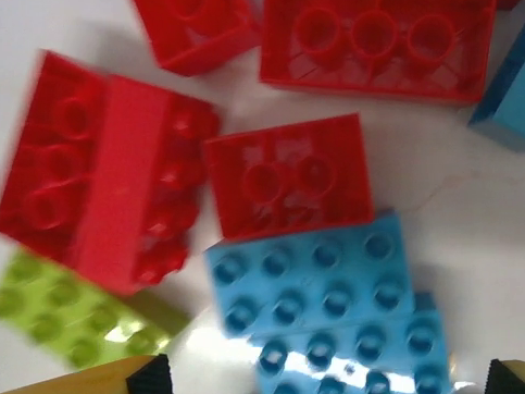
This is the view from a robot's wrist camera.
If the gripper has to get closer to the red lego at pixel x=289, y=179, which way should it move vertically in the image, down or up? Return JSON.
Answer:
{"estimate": "up"}
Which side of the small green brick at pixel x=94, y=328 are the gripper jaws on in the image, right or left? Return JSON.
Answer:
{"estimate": "right"}
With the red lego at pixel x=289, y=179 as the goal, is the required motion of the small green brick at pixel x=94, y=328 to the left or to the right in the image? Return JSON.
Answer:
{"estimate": "right"}
